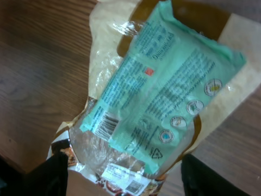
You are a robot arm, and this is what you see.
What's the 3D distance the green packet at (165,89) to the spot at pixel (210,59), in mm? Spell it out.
thirty-six millimetres
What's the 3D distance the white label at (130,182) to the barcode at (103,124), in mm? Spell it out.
eighty-nine millimetres
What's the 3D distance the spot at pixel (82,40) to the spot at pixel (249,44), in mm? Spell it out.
one hundred fifty-eight millimetres
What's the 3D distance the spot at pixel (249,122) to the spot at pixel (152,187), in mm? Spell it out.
one hundred eighteen millimetres
